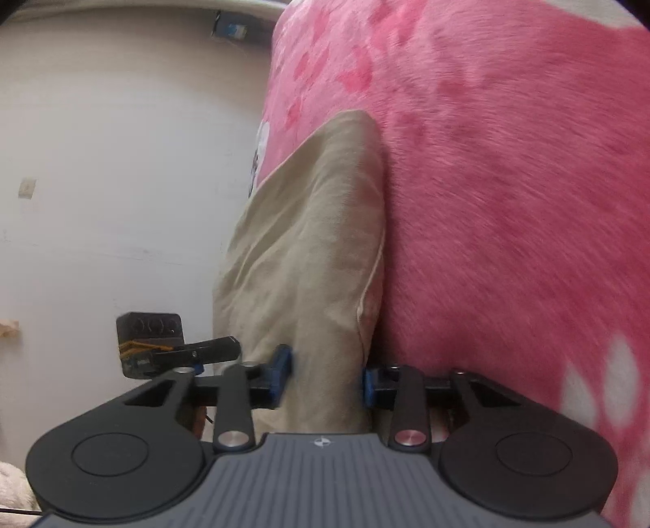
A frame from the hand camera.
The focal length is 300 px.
How far away does the pale wall near (x=101, y=162) sit from the point where this was shot (m)? Answer in a sentence. If something is missing from the image, reply 'null'. The range from the camera to the pale wall near (x=101, y=162) is 0.935m.
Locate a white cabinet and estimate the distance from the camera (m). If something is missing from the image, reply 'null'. null
If I'm looking through this camera, how far away is pixel (x=407, y=511) (m)? Answer in a sentence. The depth of pixel (x=407, y=511) is 0.035m.
What distance is pixel (x=172, y=72) from the camera at (m)? Answer in a sentence. Pixel (x=172, y=72) appears at a camera distance of 1.062m.
